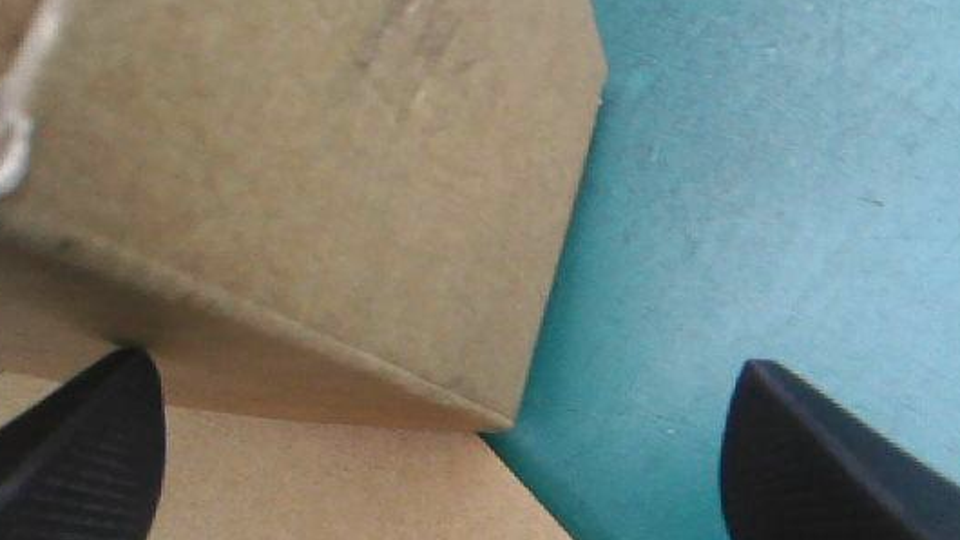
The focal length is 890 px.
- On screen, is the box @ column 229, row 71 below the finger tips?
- no
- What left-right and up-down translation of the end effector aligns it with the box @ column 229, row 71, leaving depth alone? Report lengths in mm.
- left 23 mm, then up 51 mm
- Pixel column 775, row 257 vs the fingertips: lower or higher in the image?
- higher
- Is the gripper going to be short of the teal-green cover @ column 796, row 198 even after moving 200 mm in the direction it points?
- no
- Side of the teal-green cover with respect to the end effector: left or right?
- right
